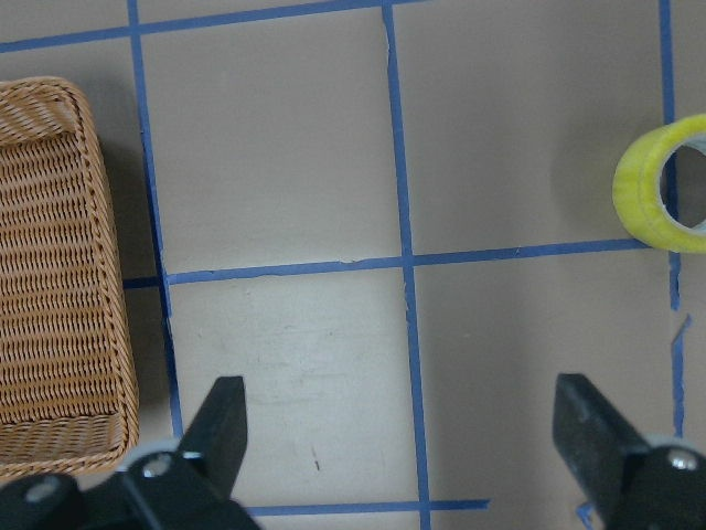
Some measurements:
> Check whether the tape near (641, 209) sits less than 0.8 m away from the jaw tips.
Yes.
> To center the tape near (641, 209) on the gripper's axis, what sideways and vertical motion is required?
Right 0.208 m / up 0.028 m.
